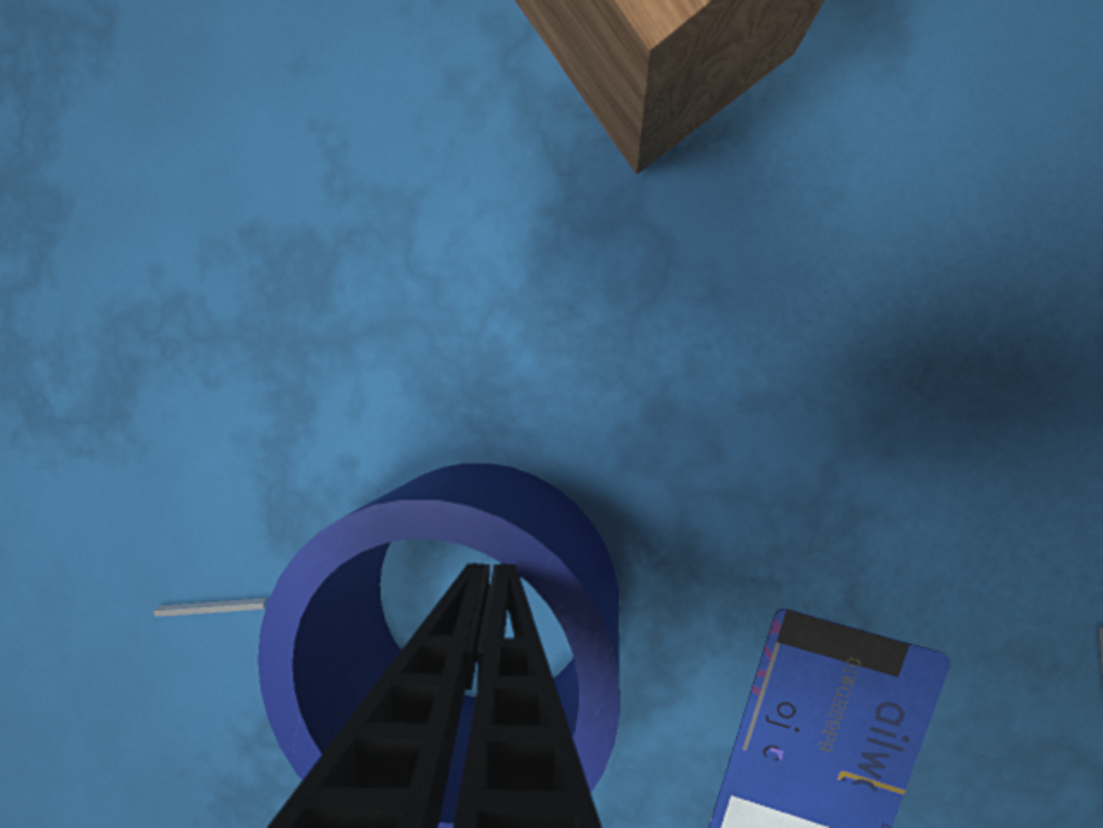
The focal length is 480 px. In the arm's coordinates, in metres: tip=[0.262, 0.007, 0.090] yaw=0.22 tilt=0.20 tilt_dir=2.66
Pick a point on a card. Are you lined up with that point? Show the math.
Card: at (829, 728)
Spot straight below the gripper: (528, 517)
Error right in the picture ≈ 0.103 m
Error up in the picture ≈ -0.063 m
Picture right, in the arm's axes = (cos(yaw), sin(yaw)) = (cos(0.22), sin(0.22)) = (0.976, 0.218)
Picture up, in the arm's axes = (-sin(yaw), cos(yaw)) = (-0.218, 0.976)
Move = error right × picture right + error up × picture up = 0.103 × (0.976, 0.218) + (-0.063) × (-0.218, 0.976) = (0.114, -0.039) m
New position = tip + move = (0.262, 0.007) + (0.114, -0.039) = (0.376, -0.032) m
Distance to move = √(0.114² + (-0.039)²) = 0.120 m
Lined up (within 0.02 m)? 0.120 ≥ 0.02, so no
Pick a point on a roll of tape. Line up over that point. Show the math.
Roll of tape: at (357, 640)
Spot straight below the gripper: (528, 517)
Error right in the picture ≈ -0.052 m
Error up in the picture ≈ -0.041 m
Picture right, in the arm's axes = (cos(yaw), sin(yaw)) = (cos(0.22), sin(0.22)) = (0.976, 0.218)
Picture up, in the arm's axes = (-sin(yaw), cos(yaw)) = (-0.218, 0.976)
Move = error right × picture right + error up × picture up = -0.052 × (0.976, 0.218) + (-0.041) × (-0.218, 0.976) = (-0.042, -0.051) m
New position = tip + move = (0.262, 0.007) + (-0.042, -0.051) = (0.220, -0.044) m
Distance to move = √((-0.042)² + (-0.051)²) = 0.066 m
Lined up already (within 0.02 m)? 0.066 ≥ 0.02, so no
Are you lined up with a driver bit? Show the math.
Driver bit: at (211, 608)
Spot straight below the gripper: (528, 517)
Error right in the picture ≈ -0.119 m
Error up in the picture ≈ -0.044 m
Picture right, in the arm's axes = (cos(yaw), sin(yaw)) = (cos(0.22), sin(0.22)) = (0.976, 0.218)
Picture up, in the arm's axes = (-sin(yaw), cos(yaw)) = (-0.218, 0.976)
Move = error right × picture right + error up × picture up = -0.119 × (0.976, 0.218) + (-0.044) × (-0.218, 0.976) = (-0.107, -0.069) m
New position = tip + move = (0.262, 0.007) + (-0.107, -0.069) = (0.155, -0.062) m
Distance to move = √((-0.107)² + (-0.069)²) = 0.127 m
Lined up (within 0.02 m)? 0.127 ≥ 0.02, so no
